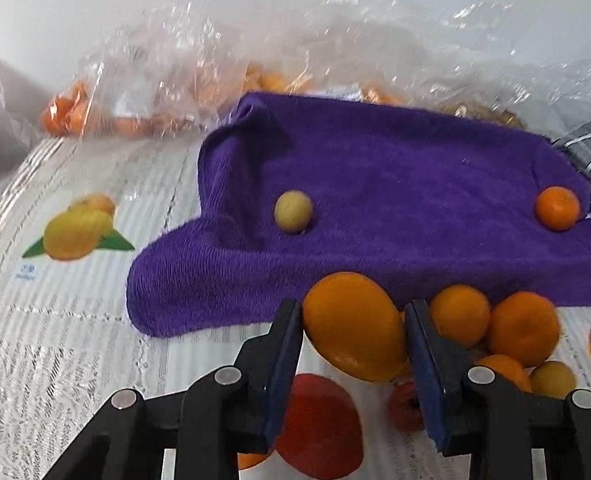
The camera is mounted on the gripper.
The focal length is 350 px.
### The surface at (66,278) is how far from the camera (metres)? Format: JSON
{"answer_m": 0.184}

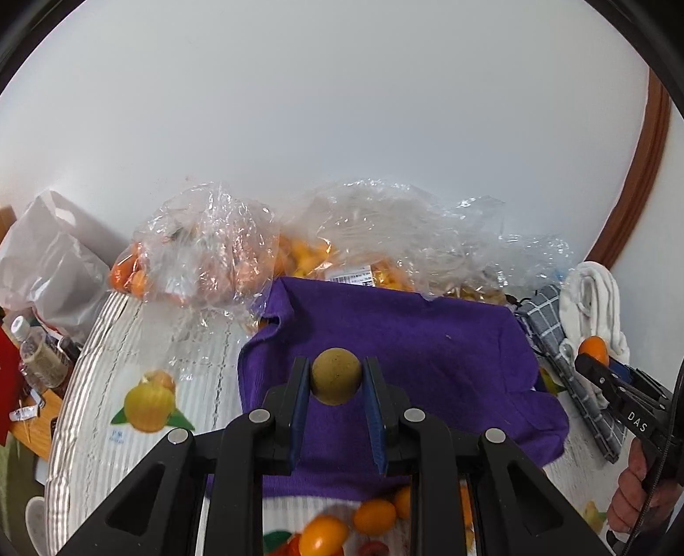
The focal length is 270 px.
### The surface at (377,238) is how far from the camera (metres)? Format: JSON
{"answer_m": 0.333}

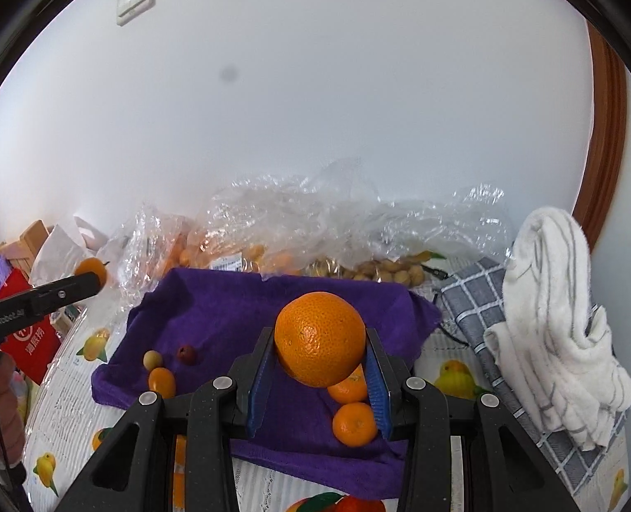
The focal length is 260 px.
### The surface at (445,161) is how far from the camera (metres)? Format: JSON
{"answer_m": 0.318}

